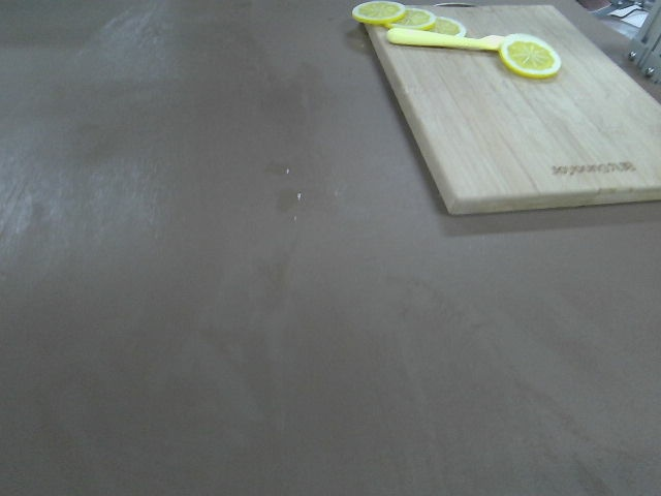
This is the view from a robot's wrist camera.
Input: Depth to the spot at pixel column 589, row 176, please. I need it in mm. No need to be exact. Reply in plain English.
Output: From where the picture was taken, the spot at pixel column 589, row 176 is about 362 mm away.
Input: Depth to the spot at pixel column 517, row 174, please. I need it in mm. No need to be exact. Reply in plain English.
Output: From where the picture was taken, the spot at pixel column 517, row 174 is about 357 mm away.
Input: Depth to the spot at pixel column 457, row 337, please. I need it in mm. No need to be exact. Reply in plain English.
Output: From where the picture was taken, the spot at pixel column 457, row 337 is about 278 mm away.
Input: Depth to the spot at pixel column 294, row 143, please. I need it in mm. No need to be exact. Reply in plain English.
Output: From where the picture was taken, the spot at pixel column 294, row 143 is about 392 mm away.
